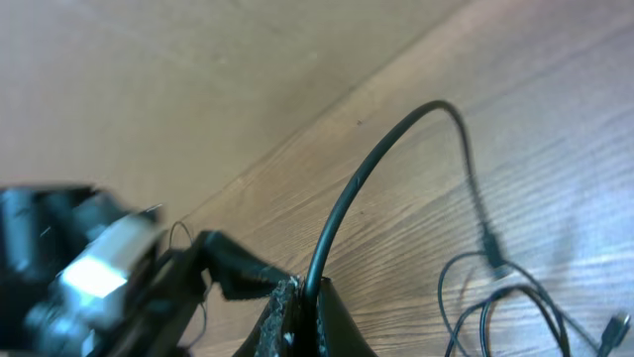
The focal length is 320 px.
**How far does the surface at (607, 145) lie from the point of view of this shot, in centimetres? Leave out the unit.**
32

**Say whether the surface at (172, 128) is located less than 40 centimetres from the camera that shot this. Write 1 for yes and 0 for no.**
0

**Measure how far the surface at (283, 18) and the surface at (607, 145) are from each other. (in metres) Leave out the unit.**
0.42

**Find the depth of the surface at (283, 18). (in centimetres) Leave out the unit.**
47

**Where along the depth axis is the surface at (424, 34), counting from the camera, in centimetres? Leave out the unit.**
51

